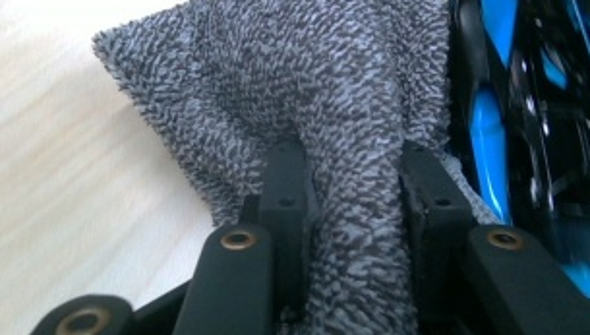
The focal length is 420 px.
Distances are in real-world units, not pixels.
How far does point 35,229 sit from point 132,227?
0.026 meters

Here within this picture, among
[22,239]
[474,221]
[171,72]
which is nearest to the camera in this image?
[474,221]

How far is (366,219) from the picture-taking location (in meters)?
0.076

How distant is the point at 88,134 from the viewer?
5.15 inches

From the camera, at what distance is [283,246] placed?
0.072 m

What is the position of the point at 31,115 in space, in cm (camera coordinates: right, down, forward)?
(-8.2, -1.6, 13.3)

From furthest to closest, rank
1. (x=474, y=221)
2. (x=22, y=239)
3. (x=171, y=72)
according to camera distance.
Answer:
(x=22, y=239) > (x=171, y=72) > (x=474, y=221)

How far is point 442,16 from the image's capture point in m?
0.100

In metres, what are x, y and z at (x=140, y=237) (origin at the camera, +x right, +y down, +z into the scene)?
(-0.043, 0.019, 0.119)

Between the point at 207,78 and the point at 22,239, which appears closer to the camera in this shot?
the point at 207,78

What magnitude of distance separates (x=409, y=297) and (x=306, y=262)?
19mm

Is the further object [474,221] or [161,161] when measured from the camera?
[161,161]

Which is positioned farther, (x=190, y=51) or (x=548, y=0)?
(x=548, y=0)

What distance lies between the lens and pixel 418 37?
0.098m

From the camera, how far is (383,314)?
2.80 inches

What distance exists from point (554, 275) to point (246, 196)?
0.182 feet

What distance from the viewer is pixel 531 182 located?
0.336 ft

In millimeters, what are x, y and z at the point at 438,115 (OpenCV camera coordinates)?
(34, -13, 99)

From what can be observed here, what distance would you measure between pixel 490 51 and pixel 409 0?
35 mm

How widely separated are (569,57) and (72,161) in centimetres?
14.8

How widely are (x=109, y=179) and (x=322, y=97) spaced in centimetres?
7.5

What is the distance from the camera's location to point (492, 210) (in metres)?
0.103

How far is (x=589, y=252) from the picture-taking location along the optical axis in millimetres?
97
